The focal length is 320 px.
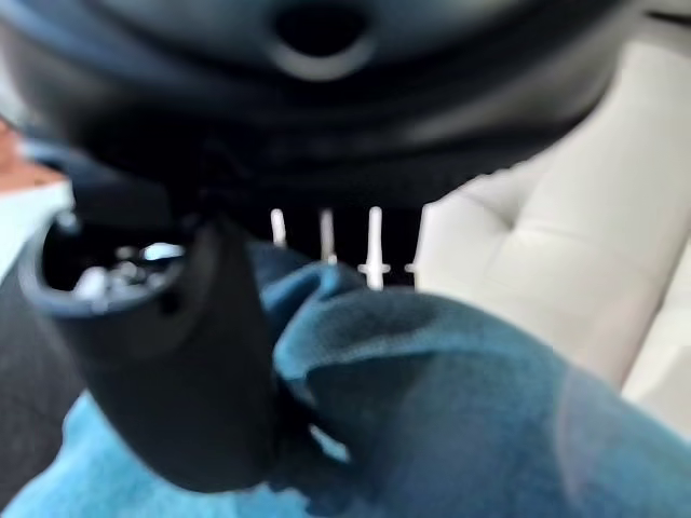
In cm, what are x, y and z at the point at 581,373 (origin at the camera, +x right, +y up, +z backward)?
(6.2, -2.7, -8.5)

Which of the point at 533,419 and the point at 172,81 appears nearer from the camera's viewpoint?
the point at 172,81

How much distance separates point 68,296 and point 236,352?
0.104 ft

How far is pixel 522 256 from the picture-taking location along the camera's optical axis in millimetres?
370

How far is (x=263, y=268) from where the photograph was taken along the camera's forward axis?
0.306ft

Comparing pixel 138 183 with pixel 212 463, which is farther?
pixel 212 463

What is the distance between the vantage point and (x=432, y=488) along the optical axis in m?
0.077

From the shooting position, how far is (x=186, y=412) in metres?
0.069

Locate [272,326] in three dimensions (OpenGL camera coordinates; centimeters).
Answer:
(-1.9, -1.5, -8.4)

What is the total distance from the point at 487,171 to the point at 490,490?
2.81 inches

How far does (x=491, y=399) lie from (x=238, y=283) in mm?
65

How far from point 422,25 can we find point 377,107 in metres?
0.013

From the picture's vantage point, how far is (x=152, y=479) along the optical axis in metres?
0.096

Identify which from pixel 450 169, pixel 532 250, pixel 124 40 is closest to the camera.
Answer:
pixel 124 40

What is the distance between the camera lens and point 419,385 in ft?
0.267

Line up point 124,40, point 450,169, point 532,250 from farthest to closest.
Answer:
point 532,250, point 450,169, point 124,40

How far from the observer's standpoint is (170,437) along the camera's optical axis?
2.79 inches

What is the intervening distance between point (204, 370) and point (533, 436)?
7.4 centimetres

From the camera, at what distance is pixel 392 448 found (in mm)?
79

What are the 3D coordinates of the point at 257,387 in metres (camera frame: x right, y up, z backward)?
(-0.020, -0.027, -0.075)

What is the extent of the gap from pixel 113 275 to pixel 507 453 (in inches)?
3.60

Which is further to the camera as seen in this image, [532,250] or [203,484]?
[532,250]

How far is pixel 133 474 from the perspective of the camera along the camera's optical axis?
0.079 meters
